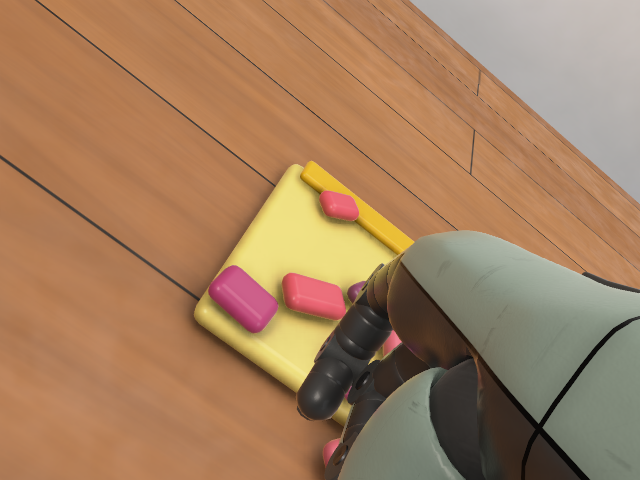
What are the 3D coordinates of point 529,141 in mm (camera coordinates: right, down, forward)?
(364, -171, 1012)

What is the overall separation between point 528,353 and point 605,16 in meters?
1.383

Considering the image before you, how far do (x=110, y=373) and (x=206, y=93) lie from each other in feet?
0.931

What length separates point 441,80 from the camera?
92.5 cm

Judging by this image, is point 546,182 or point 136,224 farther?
point 546,182

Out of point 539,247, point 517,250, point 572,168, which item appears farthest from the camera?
point 572,168

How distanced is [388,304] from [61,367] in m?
0.210

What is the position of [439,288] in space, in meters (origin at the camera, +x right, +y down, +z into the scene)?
(0.023, 0.009, 0.110)

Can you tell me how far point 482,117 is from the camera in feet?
3.065

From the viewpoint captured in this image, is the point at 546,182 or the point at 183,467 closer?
the point at 183,467

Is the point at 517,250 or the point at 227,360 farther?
the point at 227,360

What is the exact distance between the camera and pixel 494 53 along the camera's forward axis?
1.329 metres

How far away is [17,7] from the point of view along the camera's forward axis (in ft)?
1.385

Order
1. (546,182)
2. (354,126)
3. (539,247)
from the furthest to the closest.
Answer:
(546,182) > (539,247) > (354,126)

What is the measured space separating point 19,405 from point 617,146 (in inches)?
56.00

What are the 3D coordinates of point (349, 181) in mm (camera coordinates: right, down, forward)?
(28, -56, 554)

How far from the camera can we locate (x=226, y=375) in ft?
1.093

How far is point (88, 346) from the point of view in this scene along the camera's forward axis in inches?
11.58

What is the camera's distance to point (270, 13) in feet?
2.252

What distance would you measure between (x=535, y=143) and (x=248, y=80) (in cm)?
64.9

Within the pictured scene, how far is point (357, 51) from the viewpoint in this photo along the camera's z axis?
2.562 feet

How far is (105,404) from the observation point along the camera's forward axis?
281mm

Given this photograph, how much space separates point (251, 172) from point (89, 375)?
0.745 ft
